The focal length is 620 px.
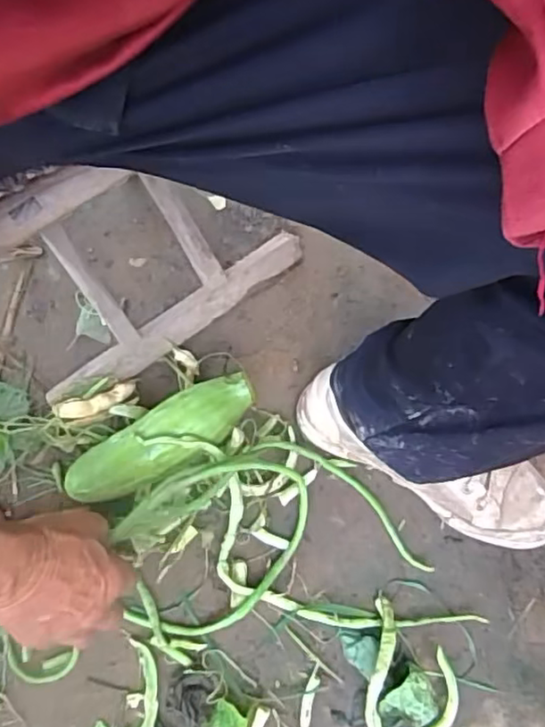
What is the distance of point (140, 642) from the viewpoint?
0.503 m

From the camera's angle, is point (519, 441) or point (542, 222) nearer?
point (542, 222)

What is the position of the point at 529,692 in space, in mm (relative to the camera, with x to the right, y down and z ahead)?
(206, 263, 483)

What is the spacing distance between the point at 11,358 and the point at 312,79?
0.453 m

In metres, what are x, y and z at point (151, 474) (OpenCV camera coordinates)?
(-0.102, 0.094, 0.524)

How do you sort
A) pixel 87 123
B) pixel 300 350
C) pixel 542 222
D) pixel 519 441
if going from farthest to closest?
pixel 300 350
pixel 519 441
pixel 87 123
pixel 542 222

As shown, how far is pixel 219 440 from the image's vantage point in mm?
535

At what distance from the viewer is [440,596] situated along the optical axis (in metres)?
0.516

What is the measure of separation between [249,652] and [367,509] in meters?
0.156

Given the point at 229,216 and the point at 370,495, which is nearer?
the point at 370,495

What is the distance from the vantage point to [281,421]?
1.904ft

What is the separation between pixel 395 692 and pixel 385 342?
10.57 inches

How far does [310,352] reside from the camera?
617mm

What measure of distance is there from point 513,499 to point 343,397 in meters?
0.177

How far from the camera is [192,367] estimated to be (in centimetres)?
60.6

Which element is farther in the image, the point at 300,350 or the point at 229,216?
the point at 229,216

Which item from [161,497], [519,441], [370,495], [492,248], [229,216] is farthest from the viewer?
[229,216]

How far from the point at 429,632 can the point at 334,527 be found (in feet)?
0.380

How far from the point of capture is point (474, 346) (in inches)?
13.20

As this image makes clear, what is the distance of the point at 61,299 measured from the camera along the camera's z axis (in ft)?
2.113

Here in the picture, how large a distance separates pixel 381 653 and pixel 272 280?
1.193 feet

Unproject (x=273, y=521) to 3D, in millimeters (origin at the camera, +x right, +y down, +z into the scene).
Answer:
(1, 139, 544)

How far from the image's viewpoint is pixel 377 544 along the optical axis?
1.768 ft
